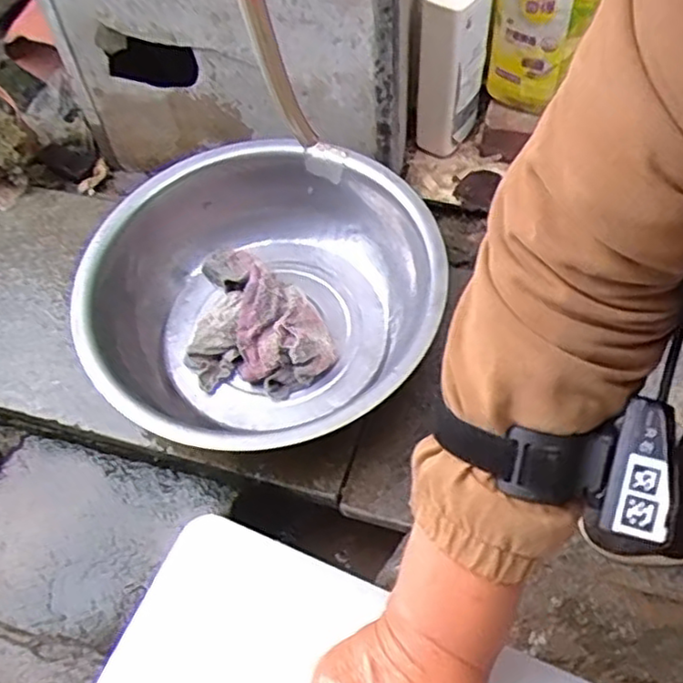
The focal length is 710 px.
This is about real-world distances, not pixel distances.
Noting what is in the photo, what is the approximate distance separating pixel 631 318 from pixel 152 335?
546 millimetres

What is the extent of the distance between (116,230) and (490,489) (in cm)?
52.6

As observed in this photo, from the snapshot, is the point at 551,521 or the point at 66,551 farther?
the point at 66,551

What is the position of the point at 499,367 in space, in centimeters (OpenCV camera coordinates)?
(7.4, 1.2, 33.2)

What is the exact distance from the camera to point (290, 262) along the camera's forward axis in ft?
2.633

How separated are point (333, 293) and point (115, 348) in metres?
0.241

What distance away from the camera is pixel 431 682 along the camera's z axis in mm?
360

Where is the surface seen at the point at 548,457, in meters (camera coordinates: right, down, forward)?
(0.098, 0.055, 0.335)

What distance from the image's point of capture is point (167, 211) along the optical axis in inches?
30.11

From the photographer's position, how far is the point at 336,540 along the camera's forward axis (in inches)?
31.57

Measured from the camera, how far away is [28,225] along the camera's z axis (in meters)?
0.868

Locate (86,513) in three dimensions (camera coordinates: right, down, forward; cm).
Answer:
(-26.4, 17.8, 73.1)

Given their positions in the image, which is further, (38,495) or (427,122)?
(427,122)

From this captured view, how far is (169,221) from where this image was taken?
0.768m

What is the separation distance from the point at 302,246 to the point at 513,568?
52.5 cm

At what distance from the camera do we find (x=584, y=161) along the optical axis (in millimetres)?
277

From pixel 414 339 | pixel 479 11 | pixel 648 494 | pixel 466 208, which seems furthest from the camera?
pixel 466 208

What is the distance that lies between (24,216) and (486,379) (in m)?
0.731

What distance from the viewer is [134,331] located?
0.739 m

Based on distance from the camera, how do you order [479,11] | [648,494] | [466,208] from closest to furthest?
[648,494] → [479,11] → [466,208]

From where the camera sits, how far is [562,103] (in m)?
0.289

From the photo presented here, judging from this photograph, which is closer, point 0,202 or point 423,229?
point 423,229

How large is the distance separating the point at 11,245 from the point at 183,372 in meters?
0.296
